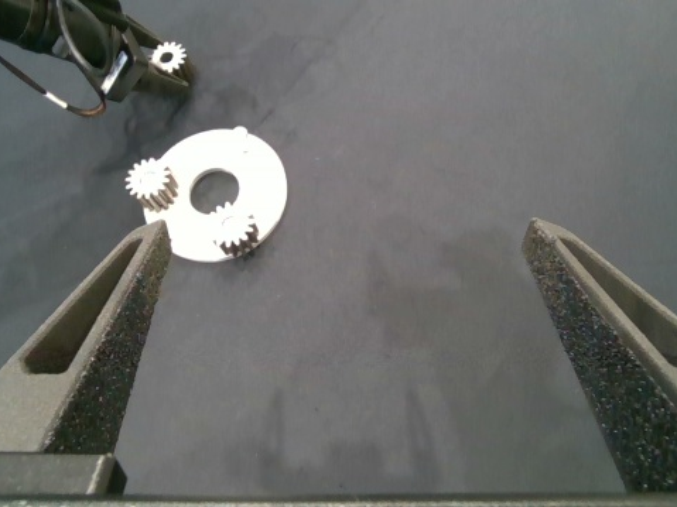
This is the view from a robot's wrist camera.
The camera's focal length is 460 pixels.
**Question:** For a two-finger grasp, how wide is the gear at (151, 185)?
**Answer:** Roughly 4.8 cm.

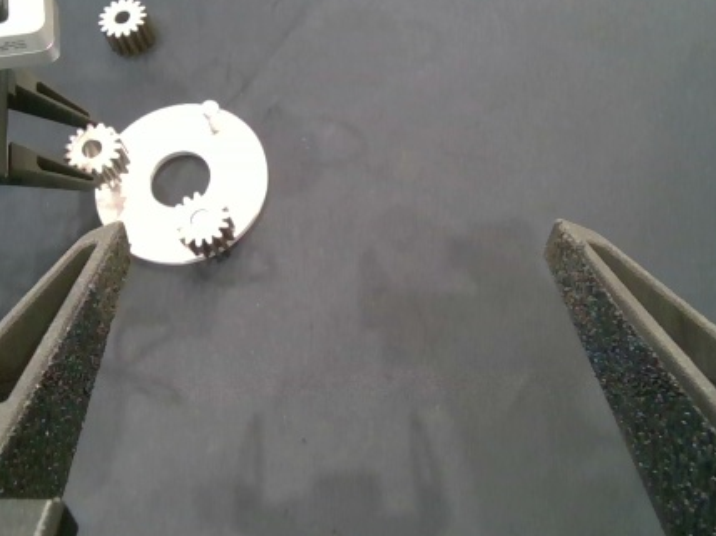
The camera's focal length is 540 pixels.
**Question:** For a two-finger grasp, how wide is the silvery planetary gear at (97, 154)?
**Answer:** Roughly 4.4 cm.

